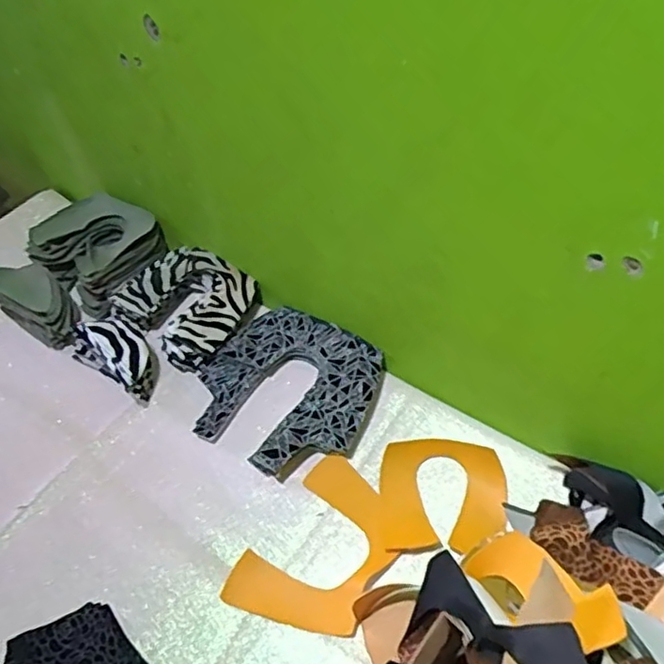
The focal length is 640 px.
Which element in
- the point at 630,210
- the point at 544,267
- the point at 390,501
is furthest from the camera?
the point at 390,501

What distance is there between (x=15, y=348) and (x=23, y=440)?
14.5 centimetres

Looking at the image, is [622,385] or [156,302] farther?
[156,302]

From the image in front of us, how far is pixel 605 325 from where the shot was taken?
0.511m

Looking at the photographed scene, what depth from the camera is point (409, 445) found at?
664mm

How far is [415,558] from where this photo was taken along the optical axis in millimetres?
600

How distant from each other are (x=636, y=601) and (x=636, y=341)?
214 millimetres

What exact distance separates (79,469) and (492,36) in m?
0.577

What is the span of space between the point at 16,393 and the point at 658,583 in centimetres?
71.0

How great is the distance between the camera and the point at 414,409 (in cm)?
71.2

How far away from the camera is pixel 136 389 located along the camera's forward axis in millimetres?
721

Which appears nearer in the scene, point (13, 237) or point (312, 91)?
point (312, 91)

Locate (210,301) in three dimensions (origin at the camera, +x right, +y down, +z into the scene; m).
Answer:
(-0.150, -0.038, 0.782)

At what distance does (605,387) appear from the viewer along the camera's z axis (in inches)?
21.95

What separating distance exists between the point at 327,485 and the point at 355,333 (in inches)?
6.96

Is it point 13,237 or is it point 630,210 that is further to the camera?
point 13,237

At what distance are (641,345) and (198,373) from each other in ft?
1.548

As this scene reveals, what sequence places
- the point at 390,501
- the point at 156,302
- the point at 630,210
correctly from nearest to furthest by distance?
the point at 630,210, the point at 390,501, the point at 156,302

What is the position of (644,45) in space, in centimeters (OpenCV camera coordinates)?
(17.8, -16.3, 36.6)

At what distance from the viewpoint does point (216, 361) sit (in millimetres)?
747

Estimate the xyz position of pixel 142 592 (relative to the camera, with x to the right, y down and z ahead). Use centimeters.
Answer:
(-17.8, 24.4, 59.3)

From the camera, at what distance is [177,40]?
1.999 feet

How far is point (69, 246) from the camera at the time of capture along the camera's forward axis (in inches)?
33.72
